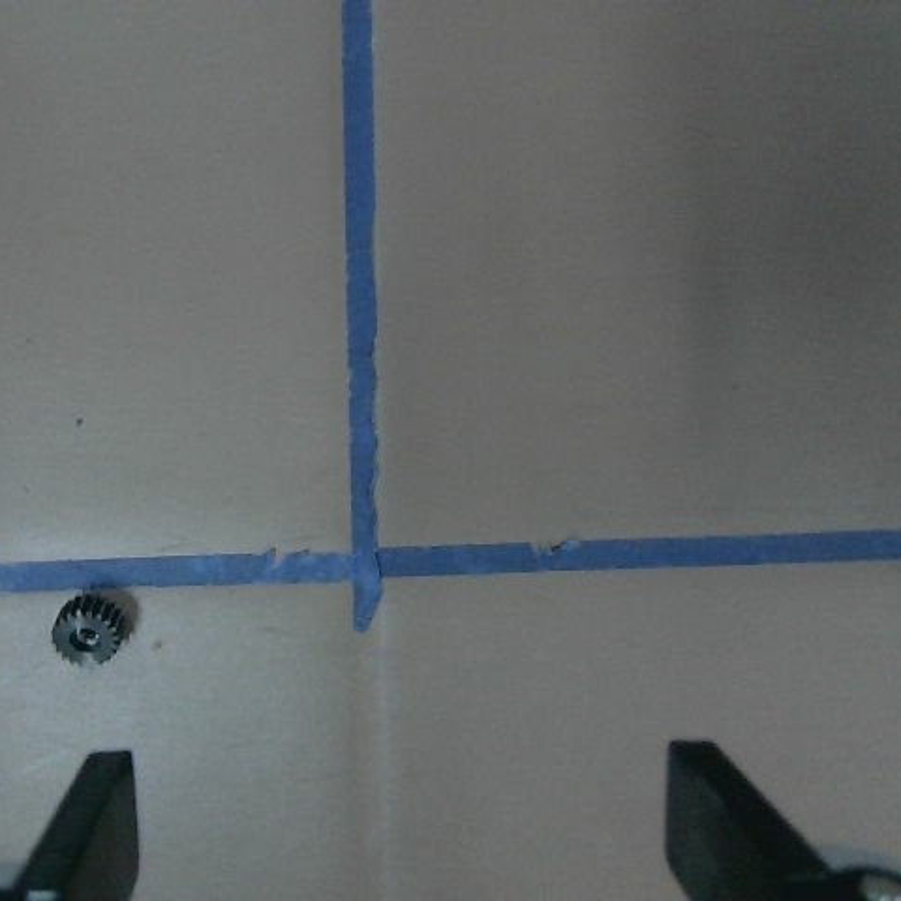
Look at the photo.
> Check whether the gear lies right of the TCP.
No.
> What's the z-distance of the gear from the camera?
34.0 cm.
